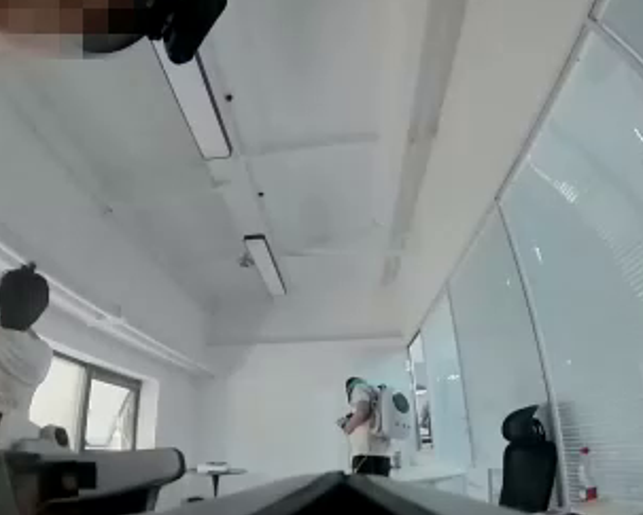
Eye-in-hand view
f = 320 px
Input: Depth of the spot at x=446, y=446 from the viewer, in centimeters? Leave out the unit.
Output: 256.1
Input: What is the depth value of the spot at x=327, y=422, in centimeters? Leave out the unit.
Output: 396.0
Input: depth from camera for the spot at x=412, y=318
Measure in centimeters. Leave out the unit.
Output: 394.2
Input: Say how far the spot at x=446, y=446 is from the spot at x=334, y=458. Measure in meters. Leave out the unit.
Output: 1.788
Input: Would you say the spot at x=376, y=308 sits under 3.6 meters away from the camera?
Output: no
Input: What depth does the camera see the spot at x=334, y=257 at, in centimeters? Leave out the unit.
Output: 445.3
